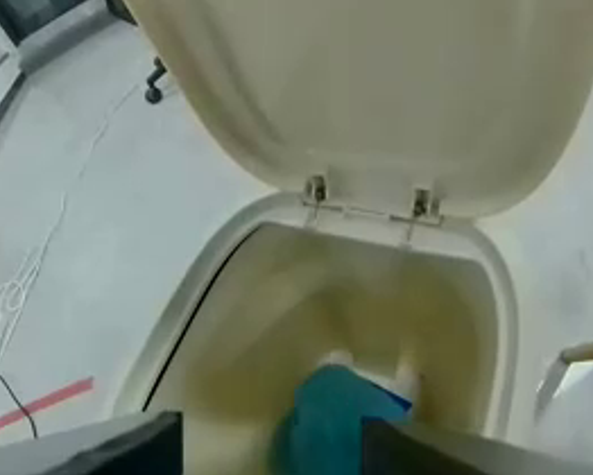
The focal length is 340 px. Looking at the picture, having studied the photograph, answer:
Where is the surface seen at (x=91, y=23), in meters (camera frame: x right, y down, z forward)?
(-2.062, -2.240, 2.841)

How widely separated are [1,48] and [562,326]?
14.081ft

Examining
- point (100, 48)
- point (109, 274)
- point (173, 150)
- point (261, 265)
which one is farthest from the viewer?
point (100, 48)

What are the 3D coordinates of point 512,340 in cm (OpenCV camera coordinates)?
(10.6, 4.9, 14.9)

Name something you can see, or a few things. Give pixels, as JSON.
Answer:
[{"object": "bin", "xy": [440, 320]}, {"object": "blue trash", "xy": [331, 433]}]

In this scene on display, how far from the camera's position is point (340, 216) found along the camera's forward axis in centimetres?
22.6

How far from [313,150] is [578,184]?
30.41 inches

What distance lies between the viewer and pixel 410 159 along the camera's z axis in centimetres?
18.0

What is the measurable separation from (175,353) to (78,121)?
1.75 m

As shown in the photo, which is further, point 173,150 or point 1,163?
point 1,163

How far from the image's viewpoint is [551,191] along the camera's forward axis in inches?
25.93

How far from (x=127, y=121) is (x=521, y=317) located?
149.2 centimetres

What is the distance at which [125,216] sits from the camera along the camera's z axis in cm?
92.2

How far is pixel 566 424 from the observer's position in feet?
1.36

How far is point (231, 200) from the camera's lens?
855 millimetres

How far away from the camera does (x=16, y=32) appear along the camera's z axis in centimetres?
263.7

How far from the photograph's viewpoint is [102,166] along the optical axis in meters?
1.12

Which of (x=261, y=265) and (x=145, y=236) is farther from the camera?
(x=145, y=236)
